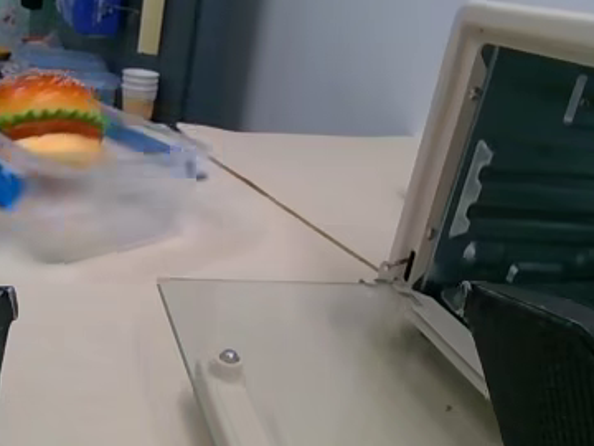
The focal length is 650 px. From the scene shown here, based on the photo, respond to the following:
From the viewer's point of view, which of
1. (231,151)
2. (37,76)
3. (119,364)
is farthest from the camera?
(231,151)

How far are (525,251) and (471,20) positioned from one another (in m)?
0.14

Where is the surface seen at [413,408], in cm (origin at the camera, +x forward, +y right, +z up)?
(31.8, 5.5, -8.9)

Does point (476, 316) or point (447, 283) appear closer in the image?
point (476, 316)

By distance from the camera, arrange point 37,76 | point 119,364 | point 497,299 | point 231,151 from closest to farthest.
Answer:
point 497,299
point 119,364
point 37,76
point 231,151

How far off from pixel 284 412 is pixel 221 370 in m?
0.04

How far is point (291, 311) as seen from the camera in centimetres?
39.3

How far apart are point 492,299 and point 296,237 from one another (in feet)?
1.37

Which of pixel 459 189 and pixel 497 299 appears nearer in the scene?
pixel 497 299

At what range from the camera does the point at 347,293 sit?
1.410ft

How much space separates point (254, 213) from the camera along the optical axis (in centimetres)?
54.5

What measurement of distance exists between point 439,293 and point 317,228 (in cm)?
17.9

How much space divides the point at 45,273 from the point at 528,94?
0.29m

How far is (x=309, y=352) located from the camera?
351 millimetres

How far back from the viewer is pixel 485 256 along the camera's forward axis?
1.261 ft

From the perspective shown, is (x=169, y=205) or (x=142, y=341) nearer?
(x=142, y=341)

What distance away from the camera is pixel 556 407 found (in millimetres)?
80

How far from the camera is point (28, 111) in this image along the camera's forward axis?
1.381 feet

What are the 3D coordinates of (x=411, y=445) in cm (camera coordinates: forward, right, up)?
(29.0, 5.0, -9.8)

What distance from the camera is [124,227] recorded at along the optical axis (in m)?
0.44

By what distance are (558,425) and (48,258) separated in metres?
0.37

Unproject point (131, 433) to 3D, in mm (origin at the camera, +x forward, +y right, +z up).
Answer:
(262, -69, -88)

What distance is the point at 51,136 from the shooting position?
0.43 m
